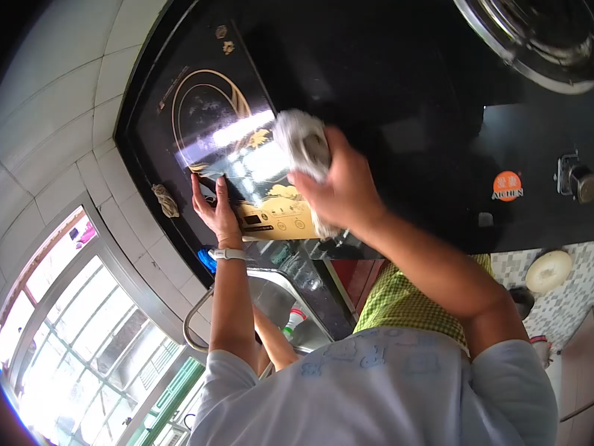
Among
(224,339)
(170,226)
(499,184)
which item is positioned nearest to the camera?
(499,184)

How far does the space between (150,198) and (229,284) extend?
1.898ft

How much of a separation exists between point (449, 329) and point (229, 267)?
396mm

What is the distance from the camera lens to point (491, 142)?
0.373m

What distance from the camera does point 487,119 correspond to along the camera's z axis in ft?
1.262

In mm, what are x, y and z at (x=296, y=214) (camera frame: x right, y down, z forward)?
(-1, -13, 340)

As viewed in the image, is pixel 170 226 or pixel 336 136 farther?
pixel 170 226

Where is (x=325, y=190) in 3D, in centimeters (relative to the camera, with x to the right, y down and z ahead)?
(2.9, -3.3, 23.1)

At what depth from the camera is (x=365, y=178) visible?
223mm

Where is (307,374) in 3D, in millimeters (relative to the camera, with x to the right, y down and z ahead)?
(8, 168, 215)

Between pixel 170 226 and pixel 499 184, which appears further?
pixel 170 226

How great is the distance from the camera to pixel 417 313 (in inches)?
13.37

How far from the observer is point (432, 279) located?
0.214 meters

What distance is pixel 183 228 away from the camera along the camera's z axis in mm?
789

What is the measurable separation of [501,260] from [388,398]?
1.312 m

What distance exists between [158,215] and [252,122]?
2.179 feet

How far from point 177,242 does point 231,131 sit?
0.645 metres

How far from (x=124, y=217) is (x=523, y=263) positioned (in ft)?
6.278

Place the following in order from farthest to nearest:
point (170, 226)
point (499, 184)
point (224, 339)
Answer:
point (170, 226)
point (224, 339)
point (499, 184)

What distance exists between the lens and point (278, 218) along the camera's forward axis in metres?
0.366

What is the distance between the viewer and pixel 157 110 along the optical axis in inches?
14.72

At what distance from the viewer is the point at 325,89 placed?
85.4cm
